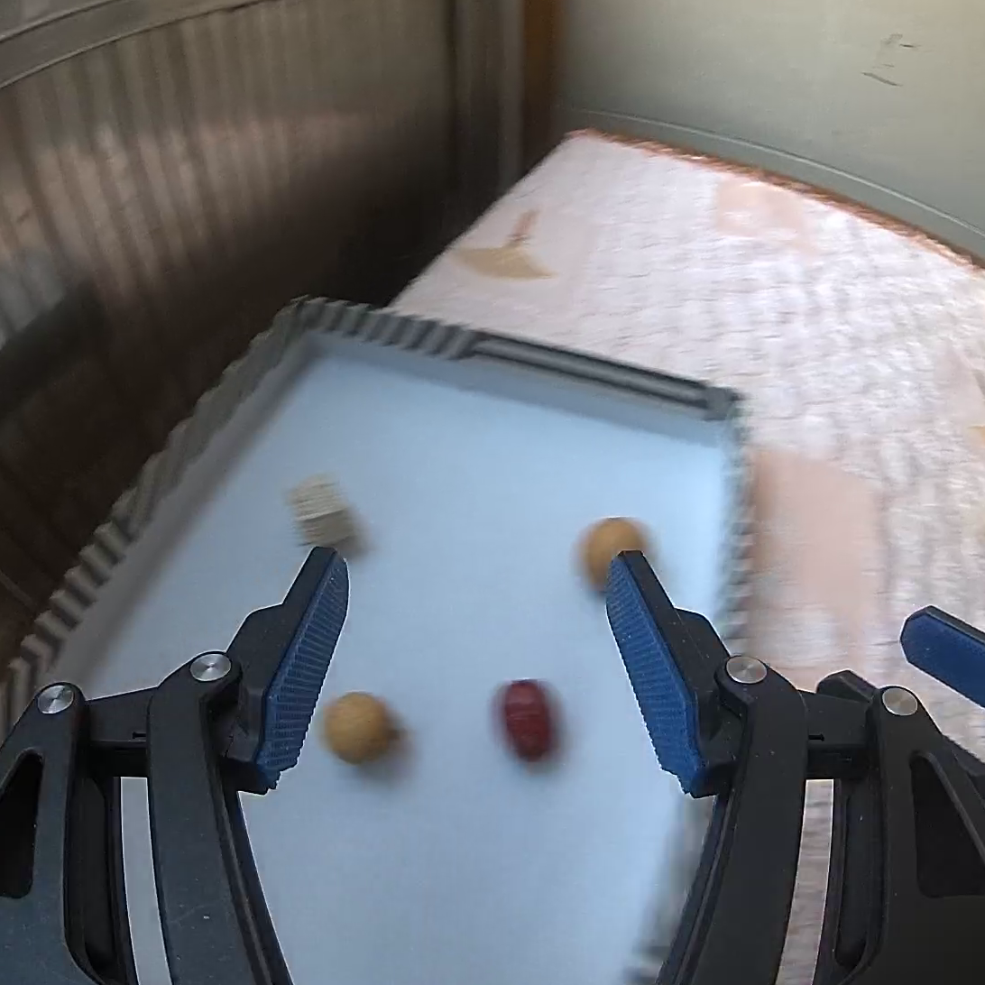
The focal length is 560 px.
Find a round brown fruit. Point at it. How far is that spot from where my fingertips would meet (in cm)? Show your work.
Where the fingertips would meet: at (472, 575), depth ≈ 13.1 cm
Round brown fruit: at (614, 534), depth ≈ 19.1 cm
Forward = object depth - fingertip depth = 19.1 - 13.1 = 6.0 cm
Right of the fingertips ≈ 5.0 cm
Down from the fingertips ≈ 0.2 cm
Straight-line distance = √(forward² + right² + down²) = √(6.0² + 5.0² + 0.2²) = 7.8 cm
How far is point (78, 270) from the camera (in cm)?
22.6
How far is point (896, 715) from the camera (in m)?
0.057
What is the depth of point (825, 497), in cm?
22.9
